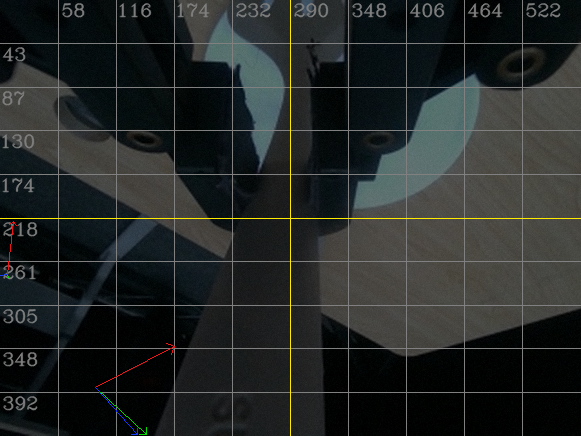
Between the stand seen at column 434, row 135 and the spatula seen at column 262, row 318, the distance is 11.0 inches.
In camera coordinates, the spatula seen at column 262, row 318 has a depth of 2.5 inches.
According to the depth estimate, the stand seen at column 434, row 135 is 11.9 inches from the camera.
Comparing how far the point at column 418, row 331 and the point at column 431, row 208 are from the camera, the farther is the point at column 418, row 331.
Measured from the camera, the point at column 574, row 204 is 13.3 inches away.
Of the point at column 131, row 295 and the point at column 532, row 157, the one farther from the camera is the point at column 131, row 295.
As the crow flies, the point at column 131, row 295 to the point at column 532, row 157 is 73.9 inches.
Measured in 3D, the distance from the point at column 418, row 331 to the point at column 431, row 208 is 10.1 inches.
